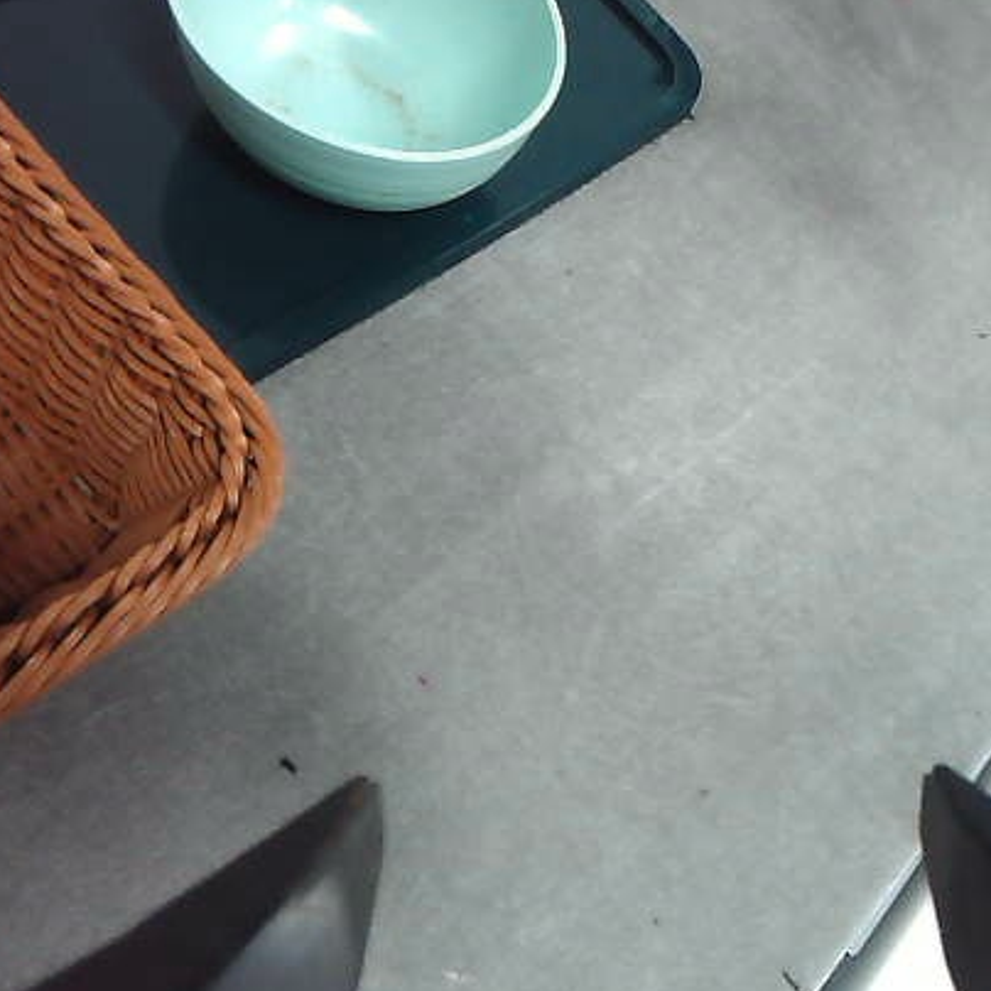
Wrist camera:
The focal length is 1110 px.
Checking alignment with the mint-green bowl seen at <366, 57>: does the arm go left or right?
Left.
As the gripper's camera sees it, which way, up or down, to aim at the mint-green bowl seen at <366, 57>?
Up.
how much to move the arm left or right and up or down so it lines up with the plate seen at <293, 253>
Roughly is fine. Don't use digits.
Left one hundred eighteen millimetres; up thirty millimetres.
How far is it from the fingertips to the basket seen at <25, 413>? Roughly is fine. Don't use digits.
Two hundred fifty-seven millimetres.
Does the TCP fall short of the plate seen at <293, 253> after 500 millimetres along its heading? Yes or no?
No.
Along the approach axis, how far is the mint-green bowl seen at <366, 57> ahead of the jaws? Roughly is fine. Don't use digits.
Three hundred thirty millimetres.
